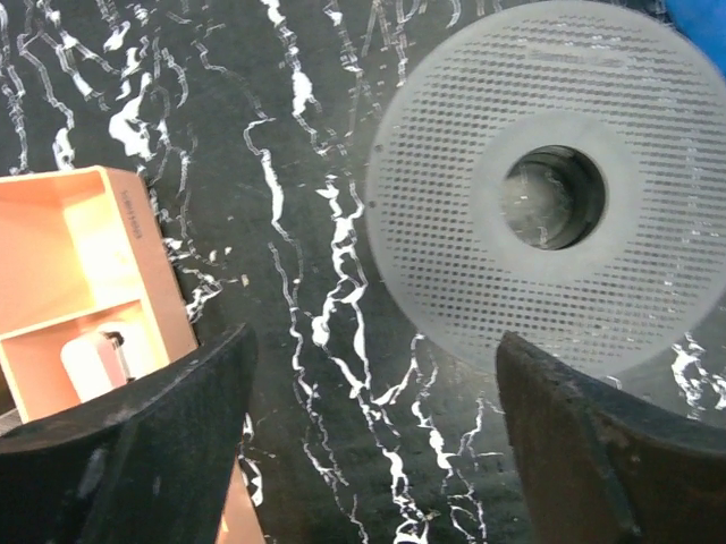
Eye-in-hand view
The z-distance from the camera to the surface at (435, 31) is 12.4 in.
The estimated depth of the surface at (200, 167) from the camera is 13.6 in.
The distance from the camera to the surface at (548, 510) is 3.9 in.
Of the surface at (445, 237) and the surface at (269, 184), the lower depth value goes to the surface at (445, 237).
Depth comparison of the surface at (158, 30) and the surface at (709, 102): the farther is the surface at (158, 30).
